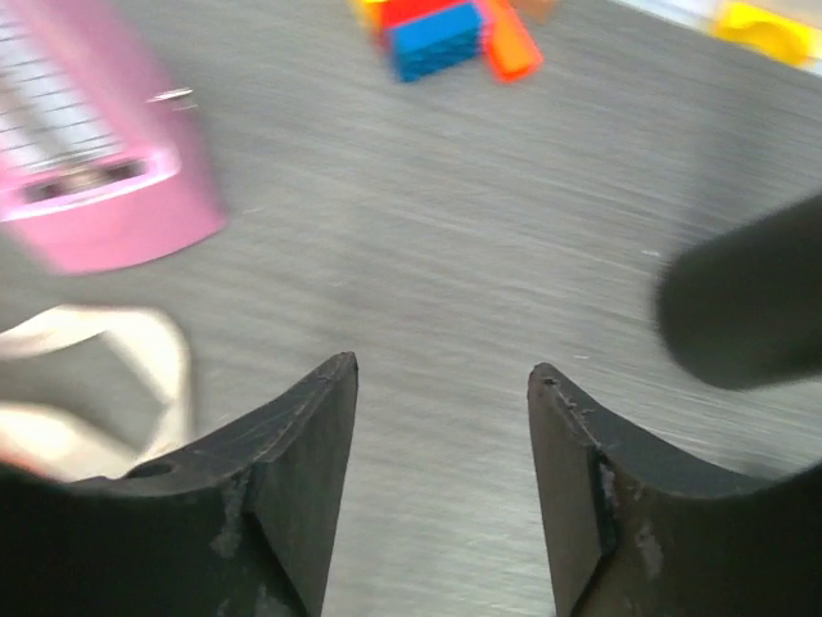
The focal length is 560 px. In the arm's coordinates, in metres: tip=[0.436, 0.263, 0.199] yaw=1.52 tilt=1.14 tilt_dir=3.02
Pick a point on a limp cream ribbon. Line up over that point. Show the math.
Limp cream ribbon: pixel (37, 433)
Going straight down, the gripper lands at: (400, 417)
Offset right in the picture: about -0.185 m
Offset up in the picture: about -0.012 m
Picture right, in the arm's axes = (cos(yaw), sin(yaw)) = (cos(1.52), sin(1.52)) = (0.051, 0.999)
Picture up, in the arm's axes = (-sin(yaw), cos(yaw)) = (-0.999, 0.051)
Move = offset right * picture right + offset up * picture up = -0.185 * (0.051, 0.999) + (-0.012) * (-0.999, 0.051) = (0.003, -0.185) m
Target = tip + move = (0.436, 0.263) + (0.003, -0.185) = (0.439, 0.078) m
Distance to move = sqrt(0.003^2 + (-0.185)^2) = 0.185 m
Lined up before the move (within 0.02 m)? 0.185 >= 0.02, so no
